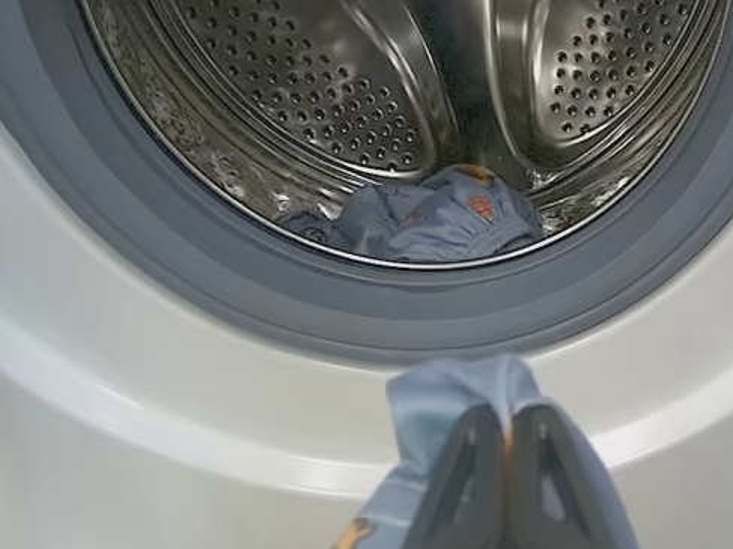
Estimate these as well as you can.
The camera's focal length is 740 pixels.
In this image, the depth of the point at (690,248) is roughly 0.332 m.
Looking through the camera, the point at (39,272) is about 0.368 m away.
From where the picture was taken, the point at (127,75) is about 0.405 m away.
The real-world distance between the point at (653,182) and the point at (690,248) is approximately 0.043 m.
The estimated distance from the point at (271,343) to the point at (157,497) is 0.111 m.
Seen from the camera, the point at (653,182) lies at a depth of 0.356 m.
